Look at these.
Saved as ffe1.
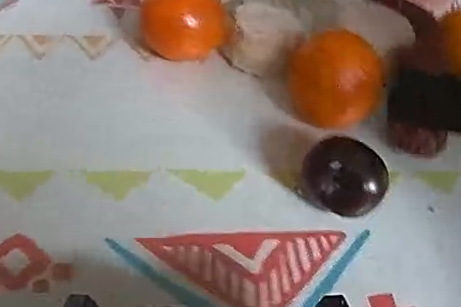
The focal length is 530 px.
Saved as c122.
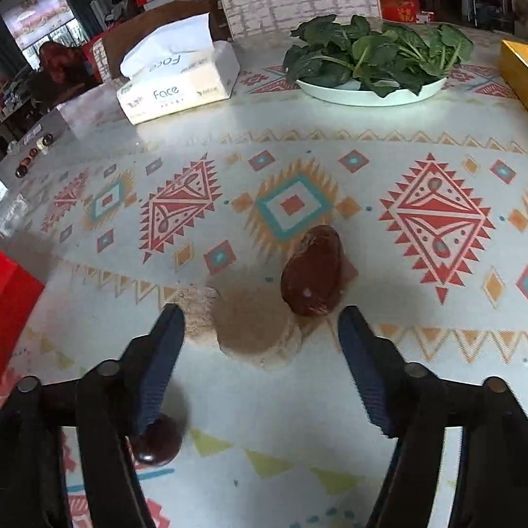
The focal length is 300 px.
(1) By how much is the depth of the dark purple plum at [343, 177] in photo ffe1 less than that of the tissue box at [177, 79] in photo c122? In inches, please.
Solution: 5.3 inches
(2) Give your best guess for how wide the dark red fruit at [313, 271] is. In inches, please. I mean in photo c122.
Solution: 1.1 inches
